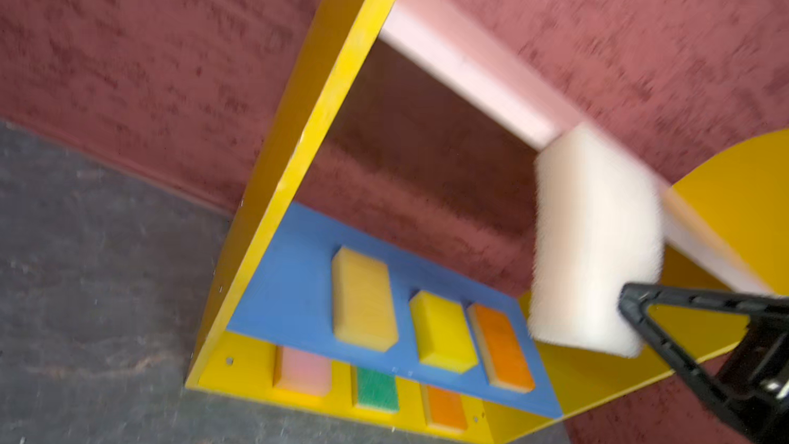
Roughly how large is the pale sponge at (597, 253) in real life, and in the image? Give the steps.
Actual span: about 11.5 cm
Opposite edges: (593, 350), (602, 133)
Span in pixels = sqrt((602 - 593)^2 + (350 - 133)^2) = 217 px
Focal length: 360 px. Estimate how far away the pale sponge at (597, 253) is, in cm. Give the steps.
Distance = focal length * actual span / span in pixels = 360 * 11.5 / 217 = 19.1 cm
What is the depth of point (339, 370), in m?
0.53
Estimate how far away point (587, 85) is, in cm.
48.8
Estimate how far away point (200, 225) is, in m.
0.57
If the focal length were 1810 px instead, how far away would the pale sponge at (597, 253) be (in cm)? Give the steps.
Distance = focal length * actual span / span in pixels = 1810 * 11.5 / 217 = 95.9 cm
